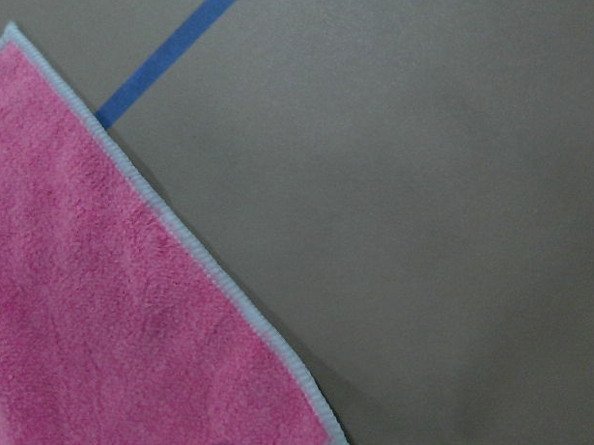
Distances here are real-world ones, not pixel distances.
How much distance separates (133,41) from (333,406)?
175 mm

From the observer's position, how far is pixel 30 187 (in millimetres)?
208

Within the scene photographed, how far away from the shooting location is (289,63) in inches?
6.99

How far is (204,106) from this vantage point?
18.7 cm

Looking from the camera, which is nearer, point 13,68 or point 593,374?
point 593,374

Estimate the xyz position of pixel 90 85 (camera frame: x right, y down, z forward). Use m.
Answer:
(-0.094, -0.062, 0.201)

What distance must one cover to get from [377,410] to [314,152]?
0.100 meters

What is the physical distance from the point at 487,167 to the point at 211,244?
0.110 m

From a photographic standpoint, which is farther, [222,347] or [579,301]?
[222,347]

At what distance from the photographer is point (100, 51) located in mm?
201

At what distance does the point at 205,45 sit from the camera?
187 mm

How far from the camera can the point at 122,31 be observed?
19.8 cm

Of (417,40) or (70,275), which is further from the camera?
(70,275)

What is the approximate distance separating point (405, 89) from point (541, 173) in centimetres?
5.6

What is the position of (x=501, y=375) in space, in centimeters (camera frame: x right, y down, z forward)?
(7.1, 5.3, 15.5)

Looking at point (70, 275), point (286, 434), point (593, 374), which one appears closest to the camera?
point (593, 374)

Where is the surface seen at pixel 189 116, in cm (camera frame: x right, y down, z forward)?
(-4.5, -4.5, 18.8)

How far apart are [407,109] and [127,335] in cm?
14.7

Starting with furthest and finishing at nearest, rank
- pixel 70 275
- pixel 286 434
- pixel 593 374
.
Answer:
pixel 70 275 → pixel 286 434 → pixel 593 374

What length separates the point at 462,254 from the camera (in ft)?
0.523

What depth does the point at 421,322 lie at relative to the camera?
162 mm

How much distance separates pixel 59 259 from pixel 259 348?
0.102 metres

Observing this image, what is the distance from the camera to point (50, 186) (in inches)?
8.09
